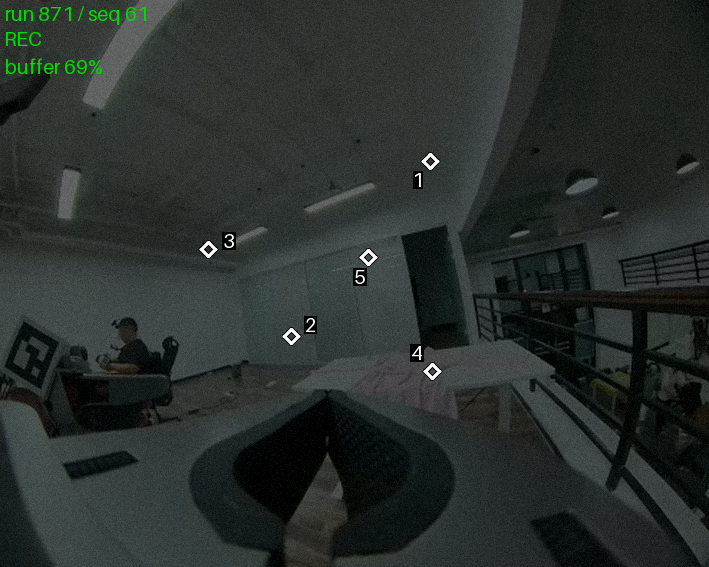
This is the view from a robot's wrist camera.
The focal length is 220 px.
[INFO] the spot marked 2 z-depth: 4.63 m.
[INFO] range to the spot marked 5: 4.21 m.
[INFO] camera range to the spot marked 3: 4.50 m.
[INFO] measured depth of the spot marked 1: 3.56 m.
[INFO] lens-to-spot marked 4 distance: 0.91 m.
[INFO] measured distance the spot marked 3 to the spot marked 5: 3.77 m.
